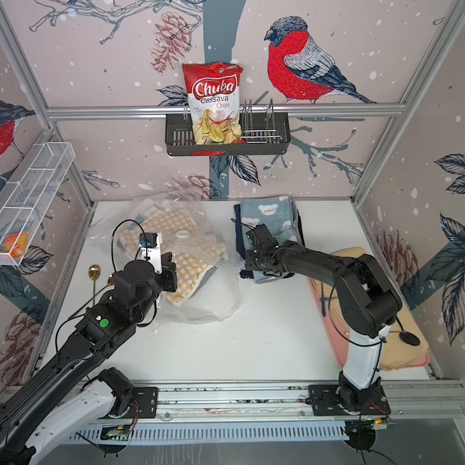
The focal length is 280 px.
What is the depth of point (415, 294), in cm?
94.2
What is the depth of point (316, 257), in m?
0.626
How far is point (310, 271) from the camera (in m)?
0.624
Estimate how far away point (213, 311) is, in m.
0.908
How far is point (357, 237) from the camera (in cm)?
110.6
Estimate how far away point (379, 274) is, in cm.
53.6
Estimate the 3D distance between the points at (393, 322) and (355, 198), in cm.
81.9
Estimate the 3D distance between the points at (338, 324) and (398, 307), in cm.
38.9
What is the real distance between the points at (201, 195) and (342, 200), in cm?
63.2
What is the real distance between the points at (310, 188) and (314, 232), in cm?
23.8
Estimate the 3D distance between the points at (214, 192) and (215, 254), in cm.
40.0
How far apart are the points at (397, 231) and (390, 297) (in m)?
0.610
